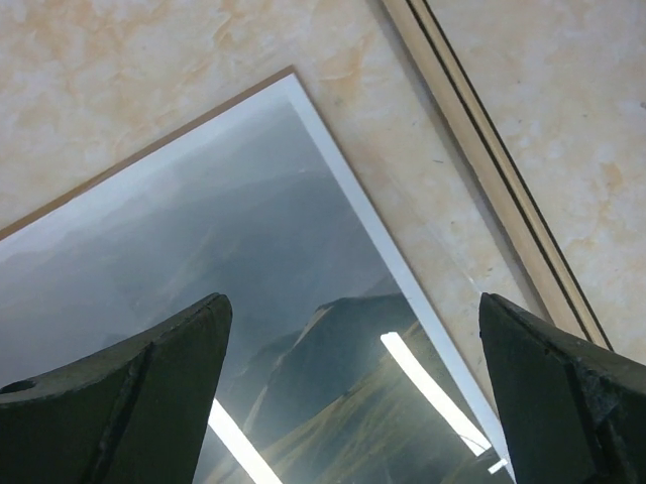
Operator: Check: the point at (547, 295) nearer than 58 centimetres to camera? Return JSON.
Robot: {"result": true}
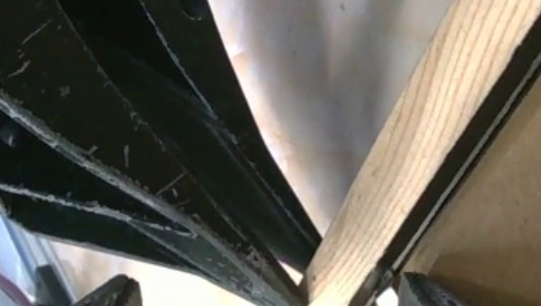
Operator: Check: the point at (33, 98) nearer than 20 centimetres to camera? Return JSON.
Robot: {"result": true}
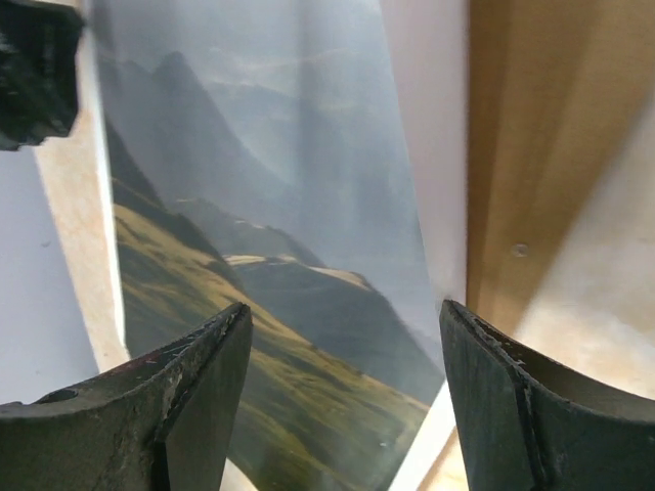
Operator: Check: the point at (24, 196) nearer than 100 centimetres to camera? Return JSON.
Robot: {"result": true}
